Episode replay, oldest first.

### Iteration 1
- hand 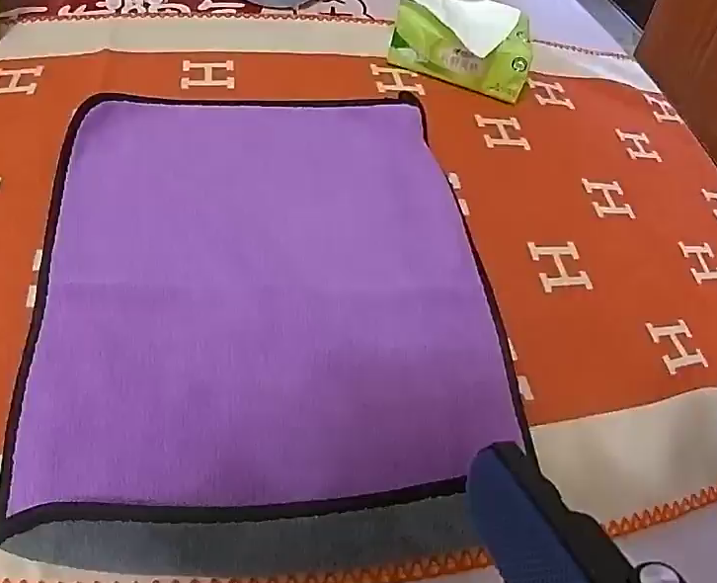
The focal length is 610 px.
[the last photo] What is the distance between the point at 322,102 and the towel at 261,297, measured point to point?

It comes to 20.4 cm.


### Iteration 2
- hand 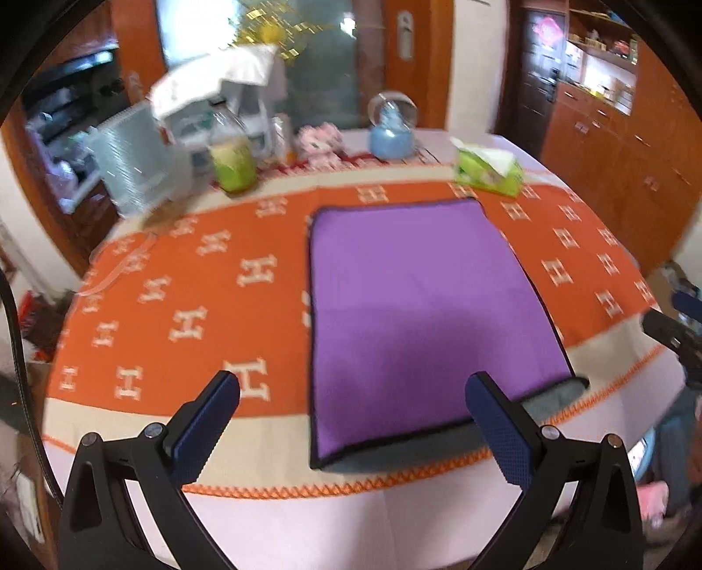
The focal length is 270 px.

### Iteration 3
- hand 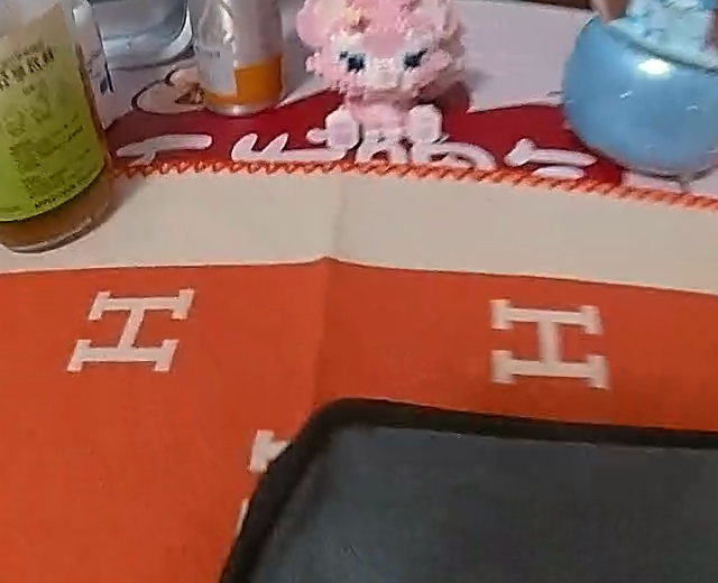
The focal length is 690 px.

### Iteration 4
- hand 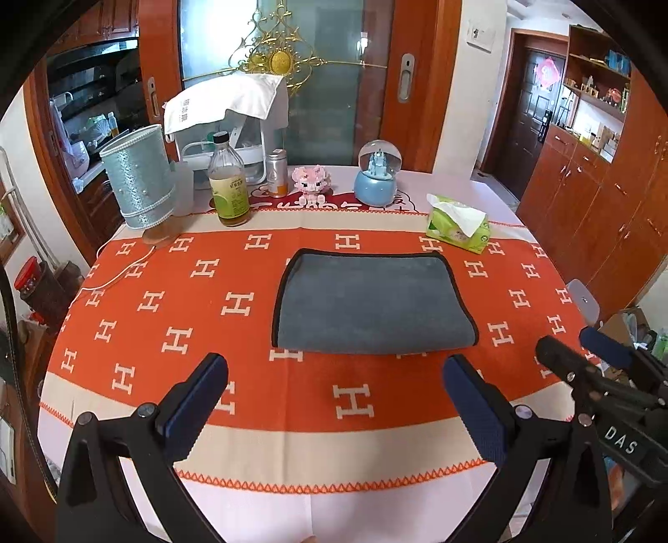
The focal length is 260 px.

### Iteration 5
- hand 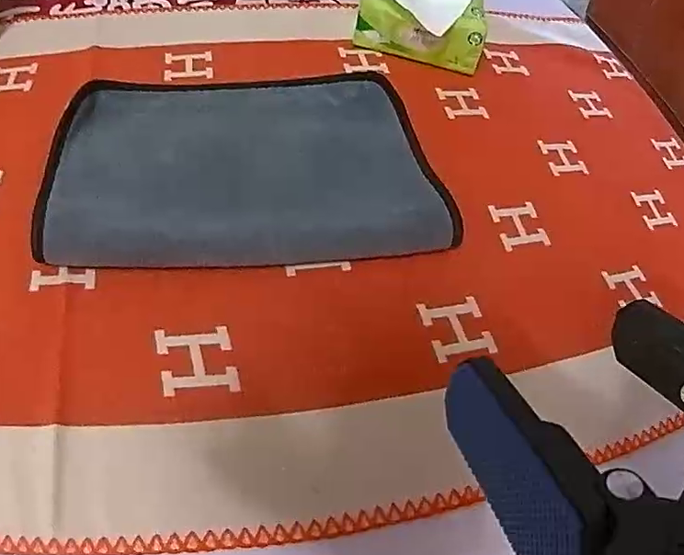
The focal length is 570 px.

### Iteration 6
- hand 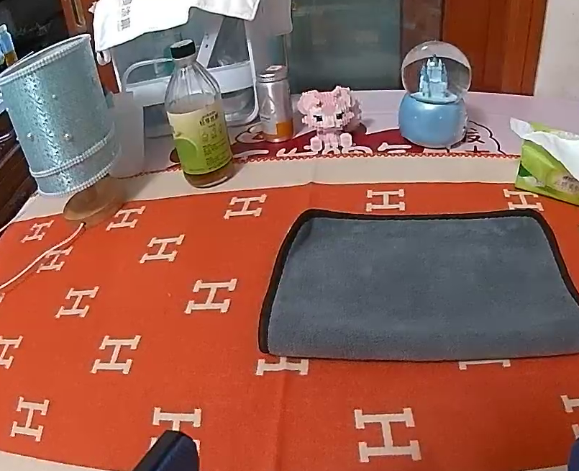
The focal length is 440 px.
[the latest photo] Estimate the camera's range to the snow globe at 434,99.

I'd say 57.9 cm.

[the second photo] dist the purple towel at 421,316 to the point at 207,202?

Straight line: 45.7 cm.

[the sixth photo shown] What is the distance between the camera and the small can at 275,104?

64.9 cm or so.

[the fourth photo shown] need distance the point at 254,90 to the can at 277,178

Somewhere around 22.6 cm.

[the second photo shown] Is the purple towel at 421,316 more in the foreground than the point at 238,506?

no

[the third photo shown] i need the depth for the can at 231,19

35.8 cm or so.

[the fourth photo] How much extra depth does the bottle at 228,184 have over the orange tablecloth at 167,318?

Looks like 7.6 cm.

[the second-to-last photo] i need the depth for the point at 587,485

8.2 cm.

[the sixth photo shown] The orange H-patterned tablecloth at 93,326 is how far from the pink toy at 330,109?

Looks like 41.8 cm.

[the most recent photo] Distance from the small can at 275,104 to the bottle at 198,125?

Estimated: 15.1 cm.

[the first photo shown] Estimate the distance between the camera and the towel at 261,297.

The camera is 36.4 cm from the towel at 261,297.

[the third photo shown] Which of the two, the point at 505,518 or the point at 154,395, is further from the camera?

The point at 154,395, it's more distant.

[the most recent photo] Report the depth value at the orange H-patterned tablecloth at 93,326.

Depth: 44.2 cm.

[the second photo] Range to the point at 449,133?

Close to 66.9 cm.

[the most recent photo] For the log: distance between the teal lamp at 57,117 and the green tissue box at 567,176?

Around 62.1 cm, point to point.

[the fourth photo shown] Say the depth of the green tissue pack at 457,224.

I'd say 43.9 cm.

